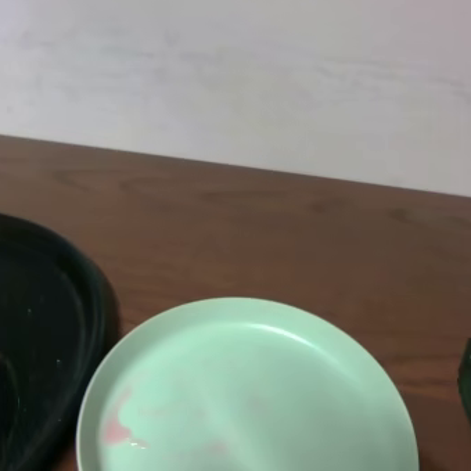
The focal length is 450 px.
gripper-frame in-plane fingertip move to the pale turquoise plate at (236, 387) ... 0.7cm right, 14.9cm down.
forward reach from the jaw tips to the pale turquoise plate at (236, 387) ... 14.8cm.
